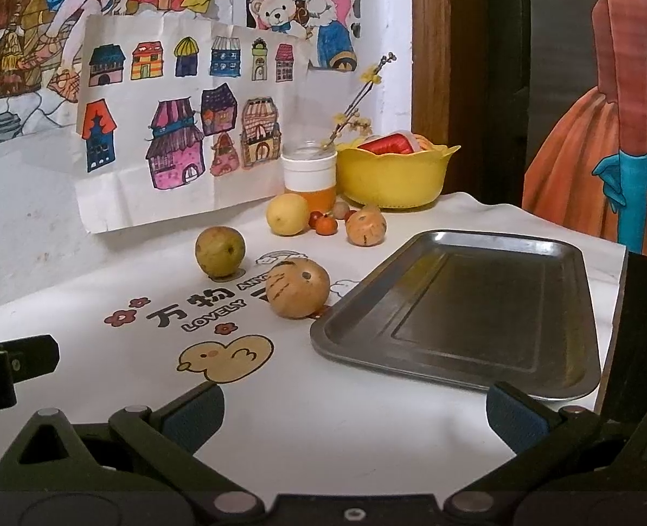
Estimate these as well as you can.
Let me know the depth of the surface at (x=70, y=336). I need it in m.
0.302 metres, roughly.

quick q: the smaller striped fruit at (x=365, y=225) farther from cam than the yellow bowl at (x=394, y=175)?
no

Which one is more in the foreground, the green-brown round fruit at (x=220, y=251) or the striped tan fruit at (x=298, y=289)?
The striped tan fruit is in front.

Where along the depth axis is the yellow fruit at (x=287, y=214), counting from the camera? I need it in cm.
The camera is 51.4 centimetres from the yellow fruit at (x=287, y=214).

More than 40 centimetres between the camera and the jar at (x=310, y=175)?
yes

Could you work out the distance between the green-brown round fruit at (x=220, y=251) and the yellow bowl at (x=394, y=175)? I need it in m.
Somewhere around 0.304 metres.

